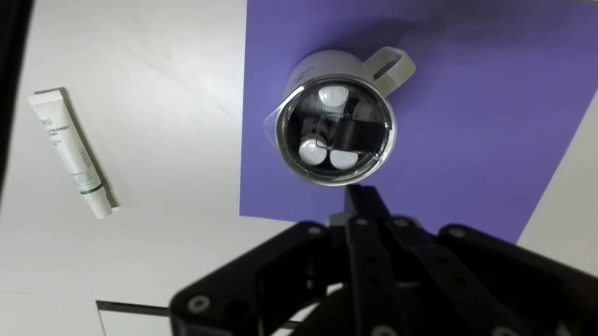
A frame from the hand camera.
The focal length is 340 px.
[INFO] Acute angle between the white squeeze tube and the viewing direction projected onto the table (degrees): 21 degrees
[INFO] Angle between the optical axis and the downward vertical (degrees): 28 degrees
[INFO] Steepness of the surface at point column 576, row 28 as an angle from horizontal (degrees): 1 degree
